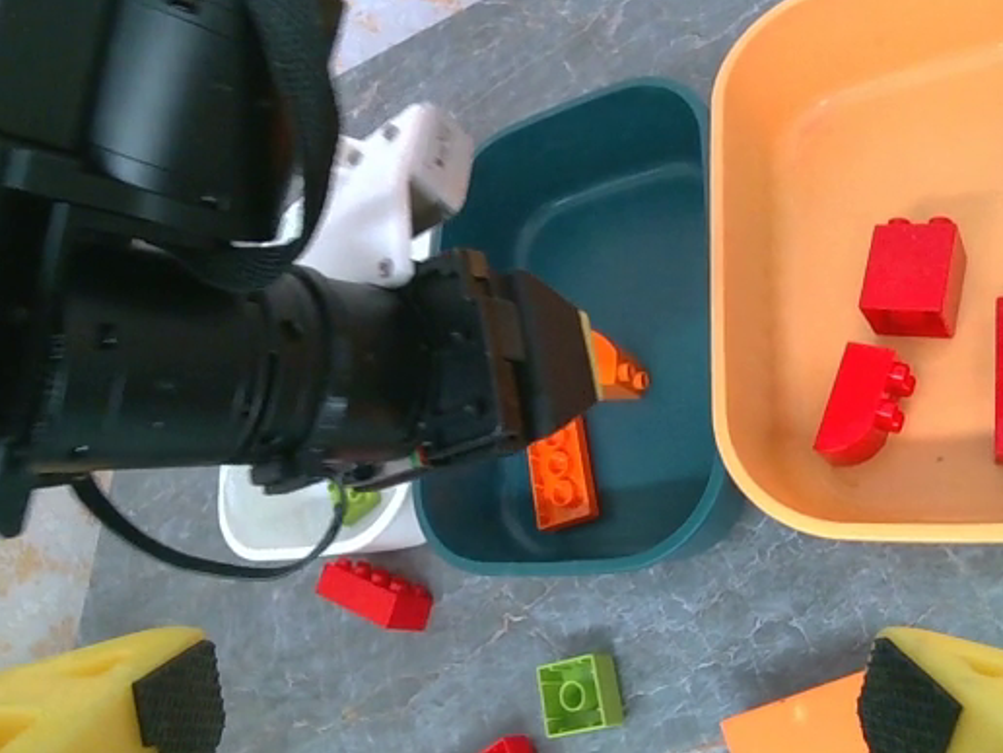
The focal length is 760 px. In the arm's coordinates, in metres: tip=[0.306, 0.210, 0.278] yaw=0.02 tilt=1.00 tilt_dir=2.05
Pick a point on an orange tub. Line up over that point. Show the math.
Orange tub: pixel (963, 80)
Going straight down, the gripper lands at: (924, 681)
Gap right in the picture ≈ 0.066 m
Gap up in the picture ≈ 0.259 m
Picture right, in the arm's axes = (cos(yaw), sin(yaw)) = (cos(0.02), sin(0.02)) = (1.000, 0.020)
Picture up, in the arm's axes = (-sin(yaw), cos(yaw)) = (-0.020, 1.000)
Move = gap right * picture right + gap up * picture up = 0.066 * (1.000, 0.020) + 0.259 * (-0.020, 1.000) = (0.061, 0.260) m
Goal = tip + move = (0.306, 0.210) + (0.061, 0.260) = (0.367, 0.470) m
Length of the move = sqrt(0.061^2 + 0.260^2) = 0.267 m
Lined up before moving (within 0.02 m)? 0.267 >= 0.02, so no
